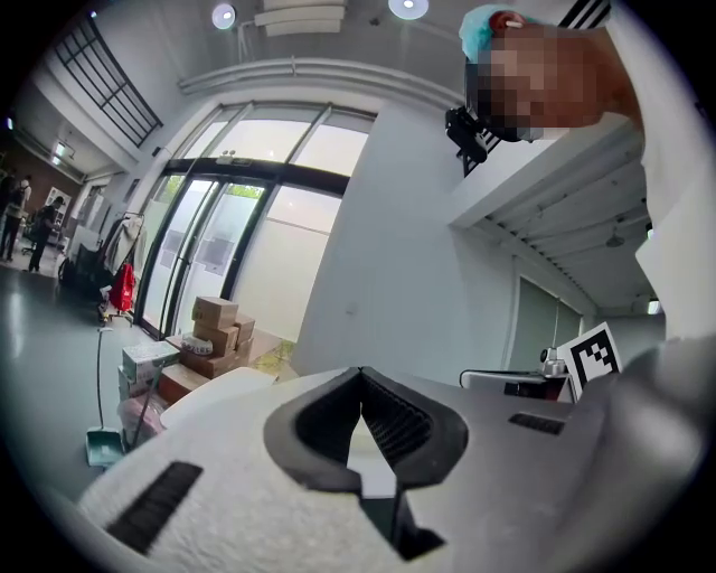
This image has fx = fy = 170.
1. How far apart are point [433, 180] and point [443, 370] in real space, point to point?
2.13 m.
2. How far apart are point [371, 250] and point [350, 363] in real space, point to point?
1.02 m.
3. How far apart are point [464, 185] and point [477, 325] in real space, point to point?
1.52 m.
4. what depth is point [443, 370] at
1.45 m.
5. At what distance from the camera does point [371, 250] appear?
1.53 m.
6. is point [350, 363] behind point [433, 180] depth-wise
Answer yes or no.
No.
